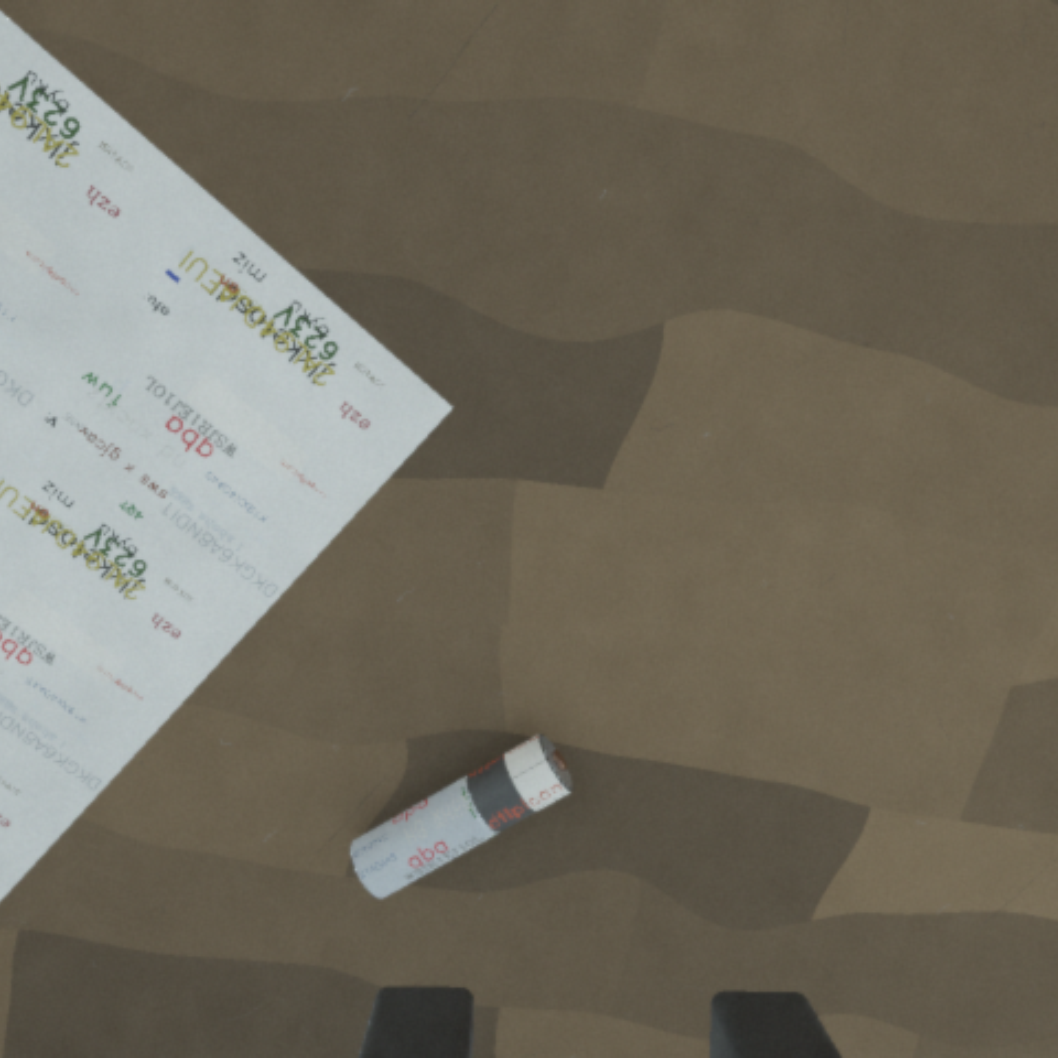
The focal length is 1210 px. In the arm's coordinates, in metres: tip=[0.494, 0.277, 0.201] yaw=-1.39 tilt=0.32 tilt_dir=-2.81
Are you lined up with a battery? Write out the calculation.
Battery: at (461, 816)
Where the gripper would land: (531, 615)
Offset right in the picture ~ -0.016 m
Offset up in the picture ~ -0.042 m
Picture right, in the arm's axes = (cos(yaw), sin(yaw)) = (cos(-1.39), sin(-1.39)) = (0.180, -0.984)
Picture up, in the arm's axes = (-sin(yaw), cos(yaw)) = (0.984, 0.180)
Move = offset right * picture right + offset up * picture up = -0.016 * (0.180, -0.984) + (-0.042) * (0.984, 0.180) = (-0.044, 0.008) m
New position = tip + move = (0.494, 0.277) + (-0.044, 0.008) = (0.450, 0.285) m
Length of the move = sqrt((-0.044)**2 + 0.008**2) = 0.045 m
Lined up (within 0.02 m)? 0.045 >= 0.02, so no
